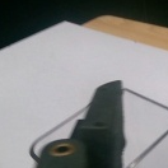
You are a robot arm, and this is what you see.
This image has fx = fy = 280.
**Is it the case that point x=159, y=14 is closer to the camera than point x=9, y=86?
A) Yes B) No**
B) No

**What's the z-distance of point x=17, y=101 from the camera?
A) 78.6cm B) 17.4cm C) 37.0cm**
C) 37.0cm

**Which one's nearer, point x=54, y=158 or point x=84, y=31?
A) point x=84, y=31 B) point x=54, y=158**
B) point x=54, y=158

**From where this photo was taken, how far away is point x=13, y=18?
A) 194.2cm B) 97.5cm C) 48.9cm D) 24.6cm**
B) 97.5cm

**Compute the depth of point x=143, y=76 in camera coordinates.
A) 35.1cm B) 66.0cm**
A) 35.1cm

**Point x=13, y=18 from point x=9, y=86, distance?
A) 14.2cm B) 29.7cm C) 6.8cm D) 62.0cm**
D) 62.0cm

